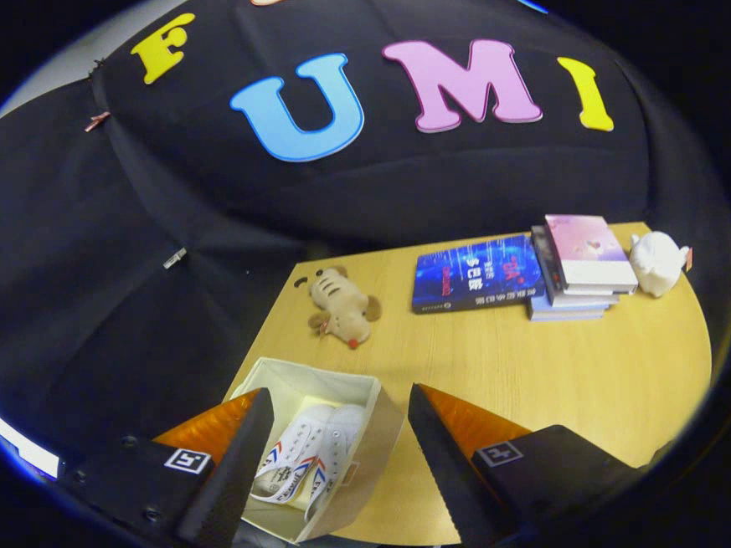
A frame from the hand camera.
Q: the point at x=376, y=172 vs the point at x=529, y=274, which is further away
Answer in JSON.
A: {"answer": "point at x=376, y=172"}
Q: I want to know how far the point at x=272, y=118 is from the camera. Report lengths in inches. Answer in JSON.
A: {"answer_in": 23.5}
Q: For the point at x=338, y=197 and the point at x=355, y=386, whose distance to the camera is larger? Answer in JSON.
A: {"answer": "point at x=338, y=197"}
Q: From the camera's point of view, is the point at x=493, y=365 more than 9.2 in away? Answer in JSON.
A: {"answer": true}
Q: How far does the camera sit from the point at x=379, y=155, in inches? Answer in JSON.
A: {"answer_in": 25.6}
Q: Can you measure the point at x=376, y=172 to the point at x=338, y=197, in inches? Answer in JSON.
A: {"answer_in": 5.7}
